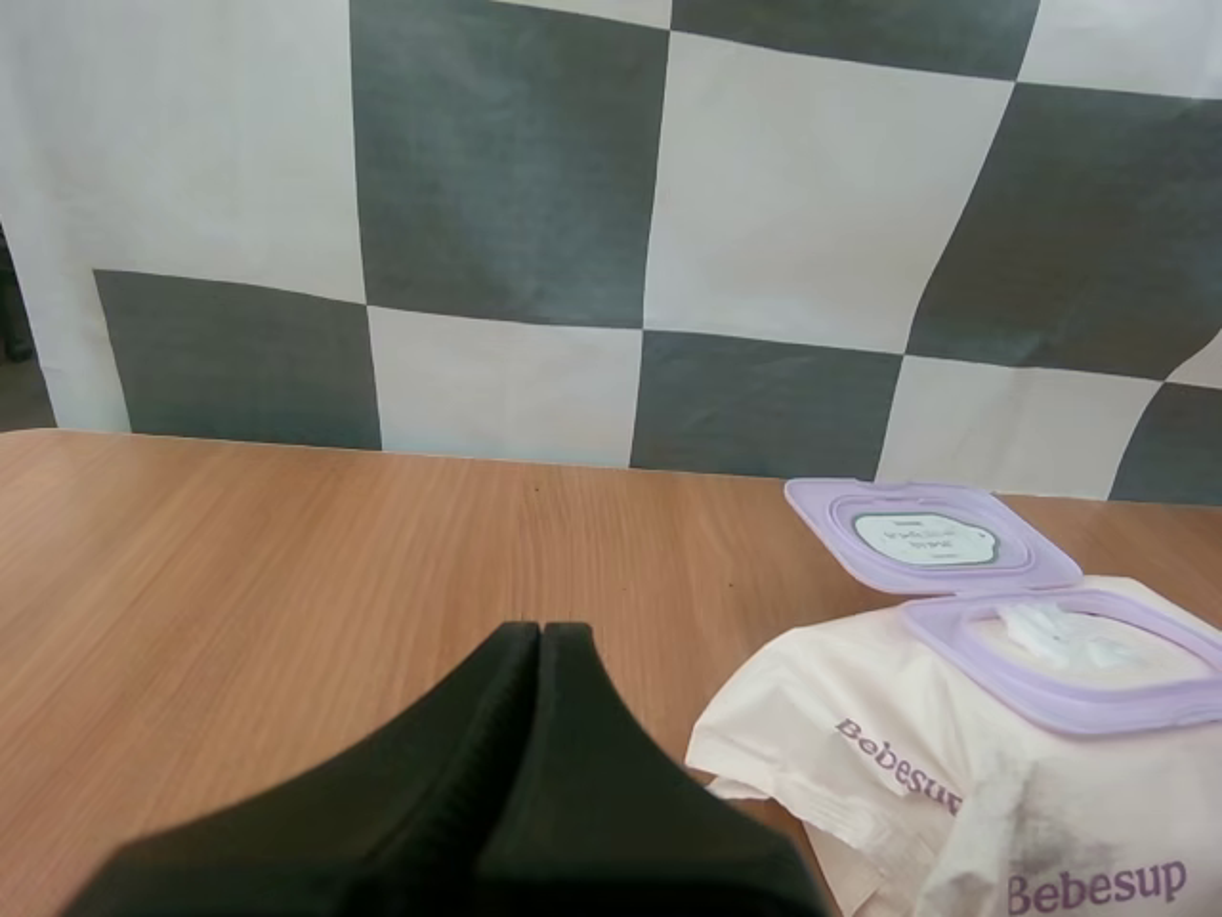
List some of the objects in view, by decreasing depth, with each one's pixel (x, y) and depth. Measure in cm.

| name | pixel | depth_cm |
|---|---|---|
| checkered cloth | [961, 241] | 38.1 |
| white wet wipes pack | [915, 789] | 19.6 |

